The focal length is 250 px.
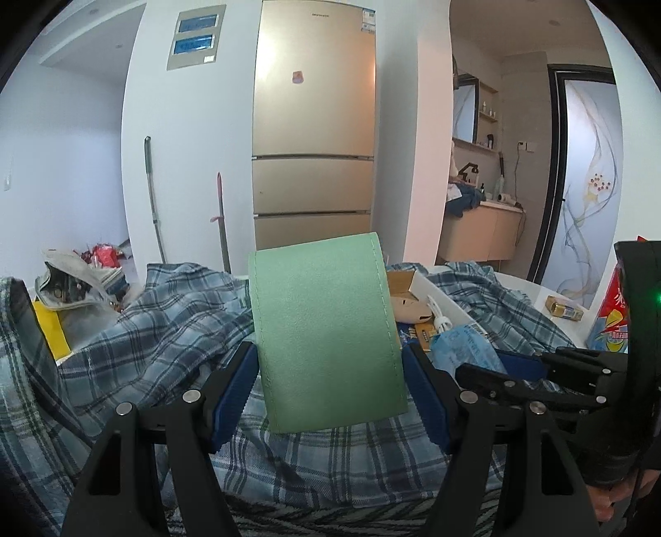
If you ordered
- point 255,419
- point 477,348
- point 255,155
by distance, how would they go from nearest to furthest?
point 477,348, point 255,419, point 255,155

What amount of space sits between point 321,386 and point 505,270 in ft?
7.605

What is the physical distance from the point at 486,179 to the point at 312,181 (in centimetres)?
163.1

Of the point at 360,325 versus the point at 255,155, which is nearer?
the point at 360,325

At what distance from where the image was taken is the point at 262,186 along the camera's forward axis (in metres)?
0.971

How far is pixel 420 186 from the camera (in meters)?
1.214

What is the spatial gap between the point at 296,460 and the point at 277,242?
3.302 feet

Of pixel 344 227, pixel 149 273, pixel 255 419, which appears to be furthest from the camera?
pixel 344 227

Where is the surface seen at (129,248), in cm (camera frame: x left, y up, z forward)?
(269.0, 40.4, 259.2)

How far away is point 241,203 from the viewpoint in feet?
4.747

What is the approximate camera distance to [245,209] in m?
1.467

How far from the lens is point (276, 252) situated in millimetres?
128

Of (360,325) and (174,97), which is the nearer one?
(360,325)

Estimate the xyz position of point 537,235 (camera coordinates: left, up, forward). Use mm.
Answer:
(-1618, 336, 1473)

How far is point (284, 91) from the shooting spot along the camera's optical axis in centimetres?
81.0

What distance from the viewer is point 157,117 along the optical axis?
41.04 inches

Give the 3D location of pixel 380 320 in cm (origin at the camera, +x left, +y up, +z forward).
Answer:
(-2.4, -2.0, 12.0)

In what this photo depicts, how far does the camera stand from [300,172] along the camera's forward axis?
983 mm

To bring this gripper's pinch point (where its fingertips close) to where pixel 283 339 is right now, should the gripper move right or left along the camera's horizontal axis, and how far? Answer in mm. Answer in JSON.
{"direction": "left", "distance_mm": 22}

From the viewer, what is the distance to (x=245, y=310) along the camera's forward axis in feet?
1.158

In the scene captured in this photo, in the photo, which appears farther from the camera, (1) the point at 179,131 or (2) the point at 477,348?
(1) the point at 179,131

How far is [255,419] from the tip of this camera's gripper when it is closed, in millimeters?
124

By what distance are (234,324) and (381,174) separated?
1.470 metres

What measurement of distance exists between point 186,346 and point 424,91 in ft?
4.684

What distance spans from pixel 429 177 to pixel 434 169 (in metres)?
0.052

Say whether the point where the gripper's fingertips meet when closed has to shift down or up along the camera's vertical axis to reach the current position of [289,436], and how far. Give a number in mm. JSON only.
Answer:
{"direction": "down", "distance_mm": 97}

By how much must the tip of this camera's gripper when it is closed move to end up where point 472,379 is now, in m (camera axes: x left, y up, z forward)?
(-0.096, -0.033, 0.012)
